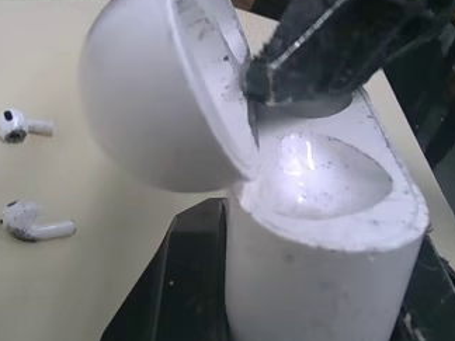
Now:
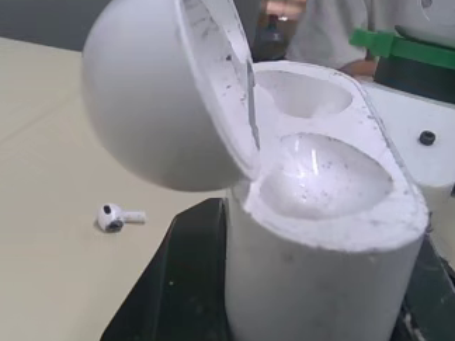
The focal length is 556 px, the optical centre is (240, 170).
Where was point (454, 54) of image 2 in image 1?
out of view
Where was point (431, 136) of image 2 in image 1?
hidden
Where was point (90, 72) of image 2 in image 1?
on the gripper
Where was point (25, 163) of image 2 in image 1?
out of view
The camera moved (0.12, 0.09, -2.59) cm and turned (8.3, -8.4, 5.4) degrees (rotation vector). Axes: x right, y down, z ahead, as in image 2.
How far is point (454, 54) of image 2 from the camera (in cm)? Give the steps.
In image 1: out of view, so can't triangulate
Estimated depth ≈ 22.9 cm
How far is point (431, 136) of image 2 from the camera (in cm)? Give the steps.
In image 1: hidden, so can't triangulate
Estimated depth ≈ 20.1 cm
